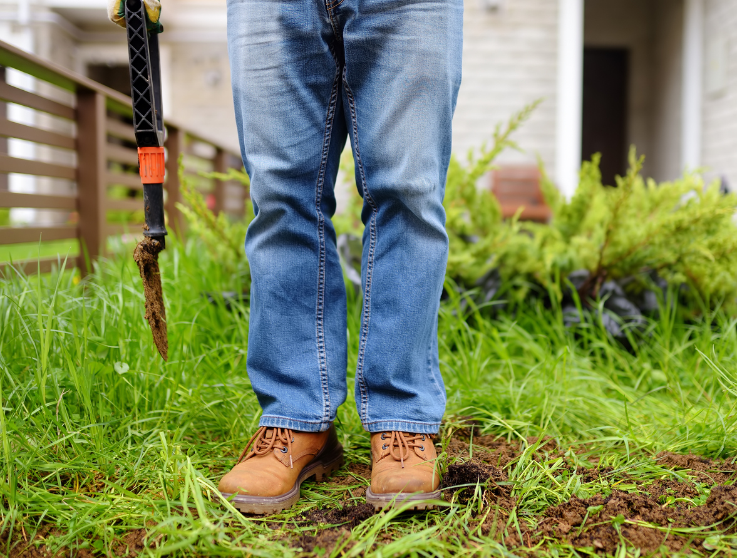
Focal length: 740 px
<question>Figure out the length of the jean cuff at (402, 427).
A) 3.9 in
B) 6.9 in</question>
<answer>B</answer>
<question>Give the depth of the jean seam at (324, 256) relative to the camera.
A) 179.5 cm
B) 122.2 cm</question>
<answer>A</answer>
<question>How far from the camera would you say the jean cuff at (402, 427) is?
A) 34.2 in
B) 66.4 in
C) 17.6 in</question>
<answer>B</answer>
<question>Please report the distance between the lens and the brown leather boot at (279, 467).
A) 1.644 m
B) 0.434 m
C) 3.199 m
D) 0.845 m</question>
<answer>A</answer>
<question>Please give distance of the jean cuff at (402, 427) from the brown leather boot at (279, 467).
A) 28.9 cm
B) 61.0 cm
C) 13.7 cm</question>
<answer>A</answer>
